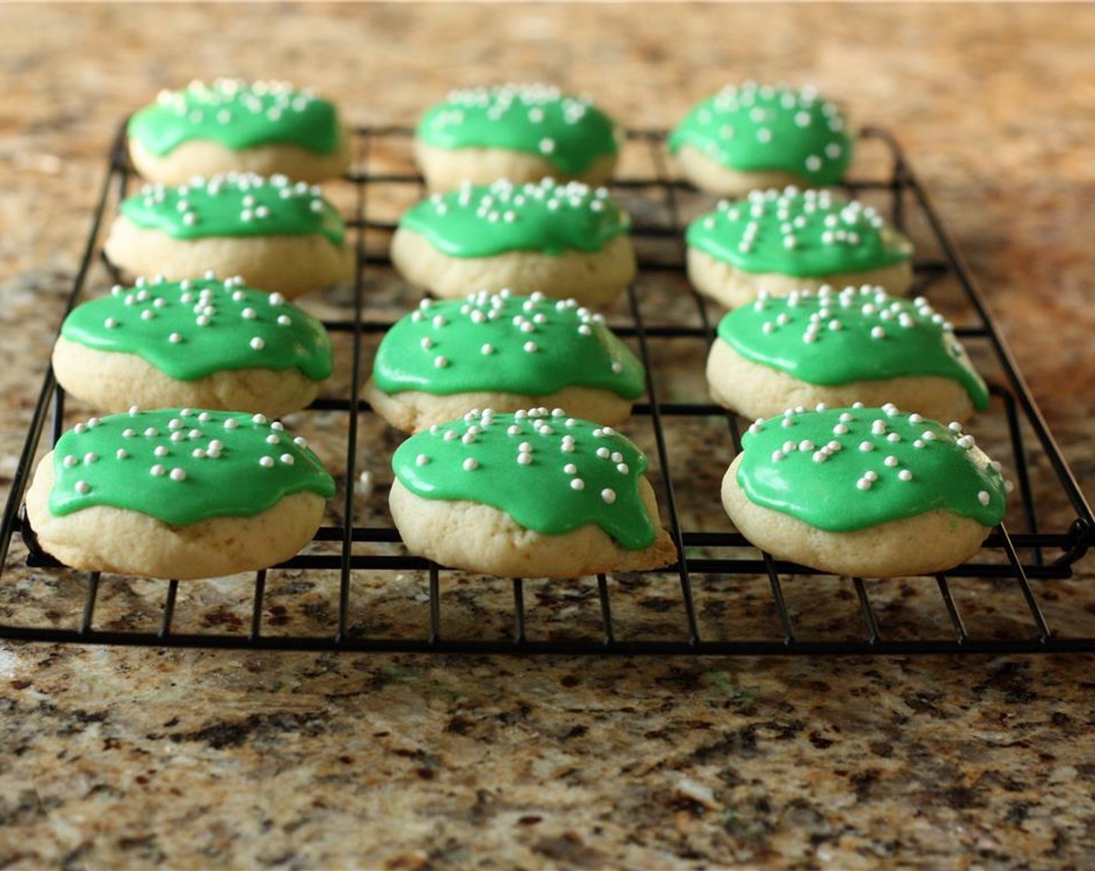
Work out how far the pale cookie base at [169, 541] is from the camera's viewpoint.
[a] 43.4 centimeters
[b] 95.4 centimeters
a
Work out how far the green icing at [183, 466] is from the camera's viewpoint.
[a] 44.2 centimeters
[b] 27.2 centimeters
a
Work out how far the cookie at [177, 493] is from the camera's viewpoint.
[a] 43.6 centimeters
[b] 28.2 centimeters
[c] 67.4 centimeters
a
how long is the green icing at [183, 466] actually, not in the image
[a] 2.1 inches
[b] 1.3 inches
a
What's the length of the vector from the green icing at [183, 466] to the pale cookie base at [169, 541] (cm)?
1.7 centimeters.
